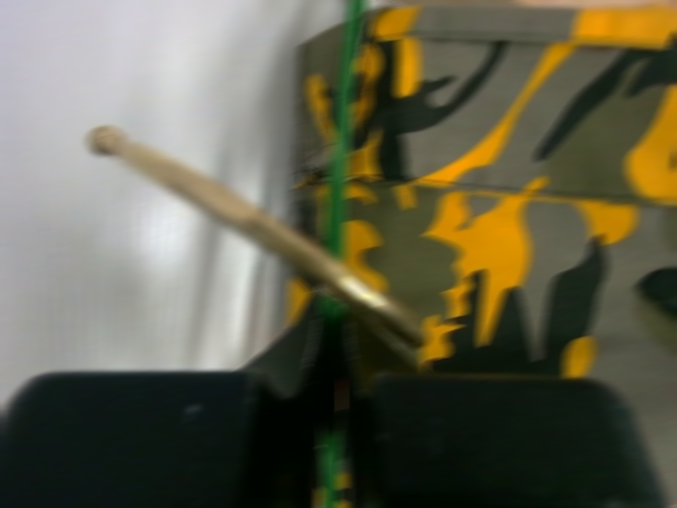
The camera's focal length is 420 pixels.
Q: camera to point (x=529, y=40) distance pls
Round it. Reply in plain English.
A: It's roughly 19 cm from the lens.
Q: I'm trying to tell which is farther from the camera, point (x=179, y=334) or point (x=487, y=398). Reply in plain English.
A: That would be point (x=179, y=334).
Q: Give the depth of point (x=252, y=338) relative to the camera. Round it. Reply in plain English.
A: It's roughly 24 cm from the lens.
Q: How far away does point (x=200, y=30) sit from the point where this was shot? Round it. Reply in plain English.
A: Depth: 22 cm.
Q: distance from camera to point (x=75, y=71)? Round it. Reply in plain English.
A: 19 cm or so.
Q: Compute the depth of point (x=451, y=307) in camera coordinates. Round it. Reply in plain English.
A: Depth: 21 cm.
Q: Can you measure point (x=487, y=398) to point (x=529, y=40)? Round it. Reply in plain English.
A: Around 21 cm.
